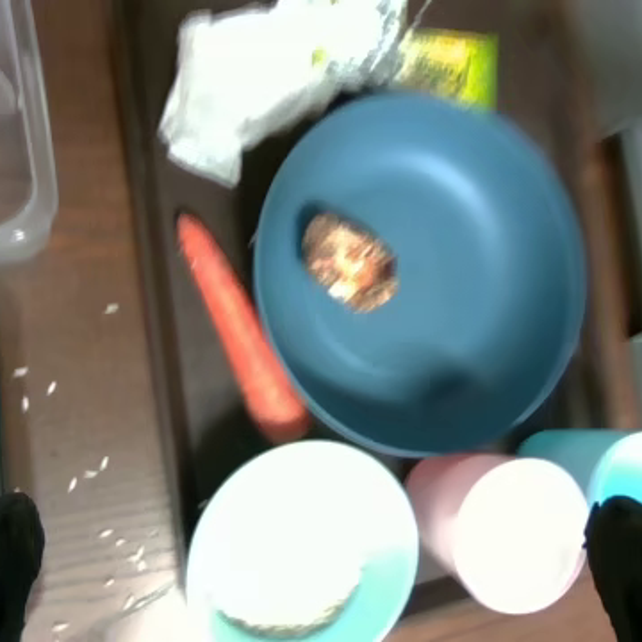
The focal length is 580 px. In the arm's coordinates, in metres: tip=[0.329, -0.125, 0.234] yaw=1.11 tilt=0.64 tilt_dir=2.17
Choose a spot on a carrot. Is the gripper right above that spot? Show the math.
Carrot: pixel (273, 403)
Where the gripper would land: (168, 419)
Error right in the picture ≈ 0.052 m
Error up in the picture ≈ 0.009 m
Picture right, in the arm's axes = (cos(yaw), sin(yaw)) = (cos(1.11), sin(1.11)) = (0.445, 0.896)
Picture up, in the arm's axes = (-sin(yaw), cos(yaw)) = (-0.896, 0.445)
Move = error right × picture right + error up × picture up = 0.052 × (0.445, 0.896) + 0.009 × (-0.896, 0.445) = (0.015, 0.051) m
Target = tip + move = (0.329, -0.125) + (0.015, 0.051) = (0.344, -0.074) m
Length of the move = √(0.015² + 0.051²) = 0.053 m
Lined up (within 0.02 m)? 0.053 ≥ 0.02, so no
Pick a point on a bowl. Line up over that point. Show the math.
Bowl: pixel (425, 373)
Where the gripper would land: (168, 419)
Error right in the picture ≈ 0.157 m
Error up in the picture ≈ 0.026 m
Picture right, in the arm's axes = (cos(yaw), sin(yaw)) = (cos(1.11), sin(1.11)) = (0.445, 0.896)
Picture up, in the arm's axes = (-sin(yaw), cos(yaw)) = (-0.896, 0.445)
Move = error right × picture right + error up × picture up = 0.157 × (0.445, 0.896) + 0.026 × (-0.896, 0.445) = (0.047, 0.152) m
Target = tip + move = (0.329, -0.125) + (0.047, 0.152) = (0.376, 0.027) m
Length of the move = √(0.047² + 0.152²) = 0.159 m
Lined up before the move (within 0.02 m)? 0.159 ≥ 0.02, so no
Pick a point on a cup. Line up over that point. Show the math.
Cup: pixel (633, 464)
Where the gripper would land: (168, 419)
Error right in the picture ≈ 0.266 m
Error up in the picture ≈ -0.027 m
Picture right, in the arm's axes = (cos(yaw), sin(yaw)) = (cos(1.11), sin(1.11)) = (0.445, 0.896)
Picture up, in the arm's axes = (-sin(yaw), cos(yaw)) = (-0.896, 0.445)
Move = error right × picture right + error up × picture up = 0.266 × (0.445, 0.896) + (-0.027) × (-0.896, 0.445) = (0.143, 0.226) m
Target = tip + move = (0.329, -0.125) + (0.143, 0.226) = (0.472, 0.101) m
Length of the move = √(0.143² + 0.226²) = 0.267 m
Lined up before the move (within 0.02 m)? 0.267 ≥ 0.02, so no
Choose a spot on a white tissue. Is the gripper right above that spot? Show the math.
White tissue: pixel (270, 59)
Where the gripper would land: (168, 419)
Error right in the picture ≈ 0.047 m
Error up in the picture ≈ 0.202 m
Picture right, in the arm's axes = (cos(yaw), sin(yaw)) = (cos(1.11), sin(1.11)) = (0.445, 0.896)
Picture up, in the arm's axes = (-sin(yaw), cos(yaw)) = (-0.896, 0.445)
Move = error right × picture right + error up × picture up = 0.047 × (0.445, 0.896) + 0.202 × (-0.896, 0.445) = (-0.160, 0.132) m
Target = tip + move = (0.329, -0.125) + (-0.160, 0.132) = (0.169, 0.007) m
Length of the move = √((-0.160)² + 0.132²) = 0.207 m
Lined up (within 0.02 m)? 0.207 ≥ 0.02, so no
